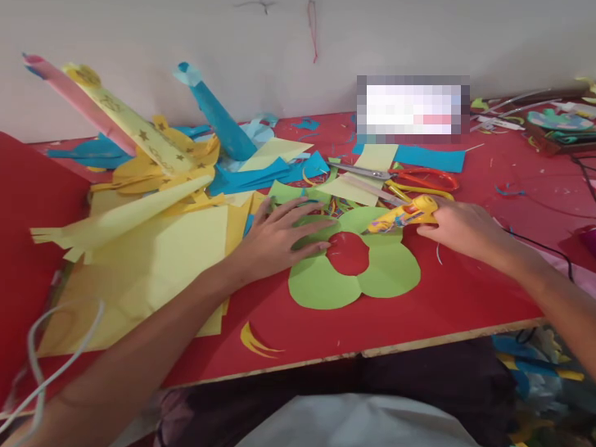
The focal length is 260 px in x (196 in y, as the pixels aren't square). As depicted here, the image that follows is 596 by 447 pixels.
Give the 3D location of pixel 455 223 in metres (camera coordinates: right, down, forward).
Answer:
(0.192, 0.001, 0.293)

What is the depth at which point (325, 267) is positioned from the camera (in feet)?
1.201

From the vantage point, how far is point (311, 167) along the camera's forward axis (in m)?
0.463

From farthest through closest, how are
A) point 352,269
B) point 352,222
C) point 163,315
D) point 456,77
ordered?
point 456,77 > point 352,222 > point 352,269 > point 163,315

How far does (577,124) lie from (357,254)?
598 mm

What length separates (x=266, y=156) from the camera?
1.603ft

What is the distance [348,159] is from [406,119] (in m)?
0.153

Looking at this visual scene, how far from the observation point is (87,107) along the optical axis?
15.89 inches

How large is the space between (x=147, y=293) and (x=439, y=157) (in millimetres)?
546

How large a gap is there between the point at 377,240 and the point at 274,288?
16.7cm

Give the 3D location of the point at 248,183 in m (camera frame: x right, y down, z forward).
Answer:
(-0.084, -0.094, 0.468)

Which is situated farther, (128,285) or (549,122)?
(549,122)

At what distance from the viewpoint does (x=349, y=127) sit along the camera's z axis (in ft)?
1.694

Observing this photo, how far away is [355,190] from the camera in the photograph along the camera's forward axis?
414 millimetres

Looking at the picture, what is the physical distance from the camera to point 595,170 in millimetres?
405

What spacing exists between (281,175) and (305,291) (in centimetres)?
26.2

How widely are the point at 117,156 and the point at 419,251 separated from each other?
594 millimetres

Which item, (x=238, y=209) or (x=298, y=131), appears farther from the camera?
(x=298, y=131)

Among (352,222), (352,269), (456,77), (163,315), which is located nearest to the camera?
(163,315)

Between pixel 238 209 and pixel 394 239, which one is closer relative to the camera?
pixel 394 239

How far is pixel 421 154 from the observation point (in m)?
0.452

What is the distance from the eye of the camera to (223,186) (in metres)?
0.468

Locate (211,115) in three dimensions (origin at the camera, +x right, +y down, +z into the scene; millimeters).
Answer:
(-130, -218, 404)
